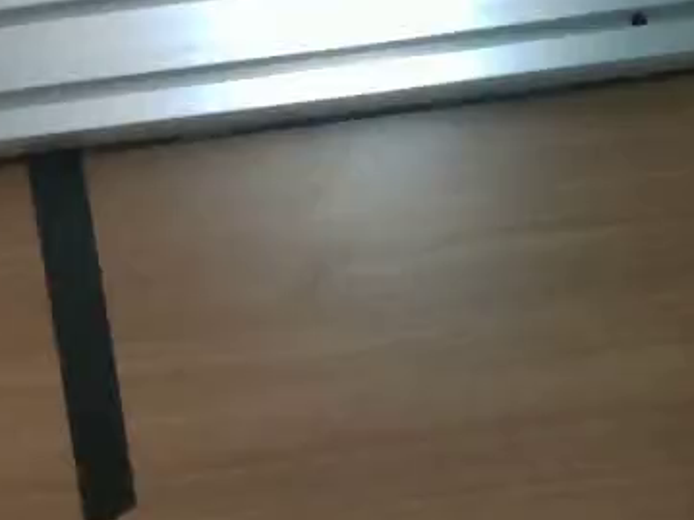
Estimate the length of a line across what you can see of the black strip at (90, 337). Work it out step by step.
Physical size ~ 2.4 cm
Endpoints: (56, 343), (111, 334)
Apparent size = sqrt((111 - 56)**2 + (343 - 334)**2) = 56 px
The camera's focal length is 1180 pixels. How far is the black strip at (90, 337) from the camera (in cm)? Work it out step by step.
Depth = focal length * physical size / apparent size = 1180 * 2.4 / 56 = 50.6 cm
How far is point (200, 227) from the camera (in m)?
0.501
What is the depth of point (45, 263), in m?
0.505
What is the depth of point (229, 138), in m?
0.500
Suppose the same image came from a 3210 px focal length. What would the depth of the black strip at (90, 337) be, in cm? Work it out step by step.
Depth = focal length * physical size / apparent size = 3210 * 2.4 / 56 = 137.6 cm
